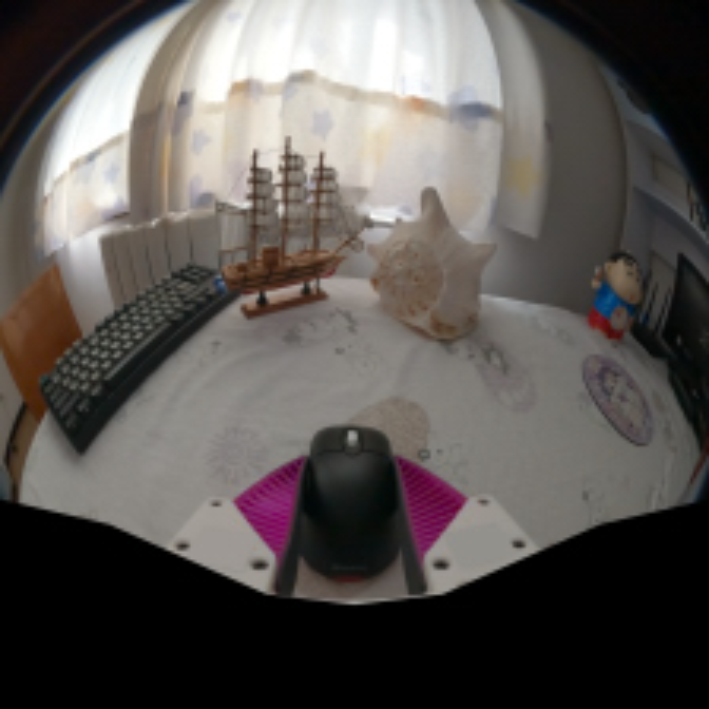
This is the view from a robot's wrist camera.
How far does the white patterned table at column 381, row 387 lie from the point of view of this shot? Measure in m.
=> 0.281
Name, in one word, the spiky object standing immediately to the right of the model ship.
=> Seashell
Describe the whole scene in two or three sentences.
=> A fisheye view shows a table covered with a white patterned cloth, with a black mouse at the gripper in the foreground. A black keyboard, a model sailing ship, a large spiky seashell, a small cartoon figurine and a round patterned coaster are arranged around the table. Behind them, light comes through pale curtains decorated with stars.
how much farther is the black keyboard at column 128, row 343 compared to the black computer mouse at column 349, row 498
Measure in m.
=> 0.121
